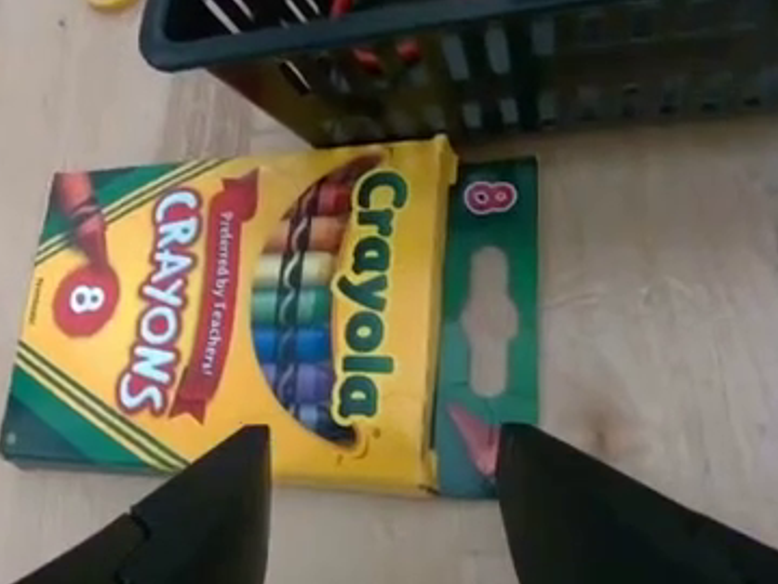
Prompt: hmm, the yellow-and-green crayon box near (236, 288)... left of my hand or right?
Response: The yellow-and-green crayon box near (236, 288)? left.

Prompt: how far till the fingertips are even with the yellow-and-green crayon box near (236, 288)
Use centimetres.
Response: Still 4.2 centimetres.

